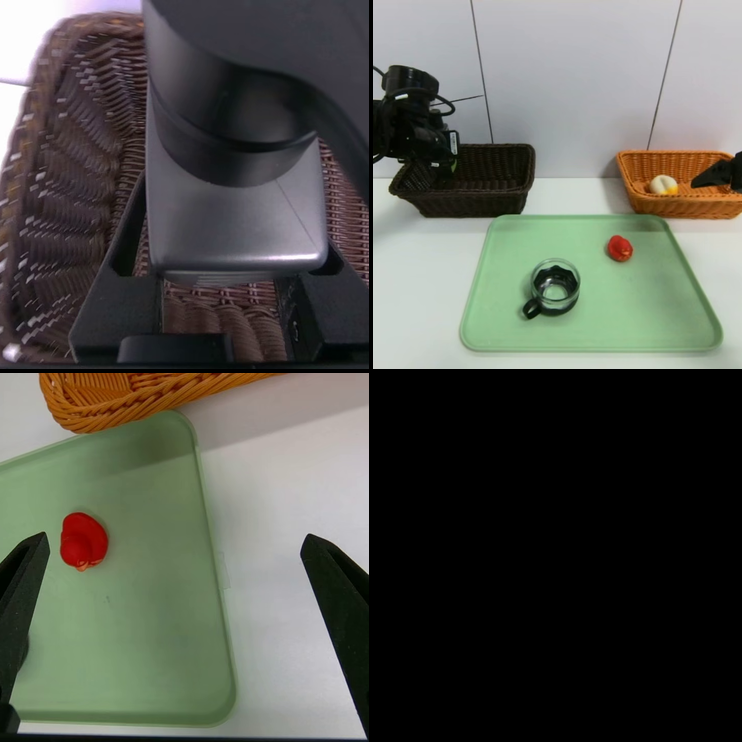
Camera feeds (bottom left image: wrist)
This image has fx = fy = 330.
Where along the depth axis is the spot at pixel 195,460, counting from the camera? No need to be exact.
Estimated at 29 centimetres.
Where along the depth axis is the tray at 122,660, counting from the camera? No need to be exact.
Estimated at 31 centimetres.
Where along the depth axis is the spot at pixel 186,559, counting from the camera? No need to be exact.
Estimated at 29 centimetres.
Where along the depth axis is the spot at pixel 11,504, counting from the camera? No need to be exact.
Estimated at 34 centimetres.
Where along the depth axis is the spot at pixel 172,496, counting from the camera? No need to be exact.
Estimated at 29 centimetres.
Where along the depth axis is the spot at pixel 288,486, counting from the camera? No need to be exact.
Estimated at 27 centimetres.
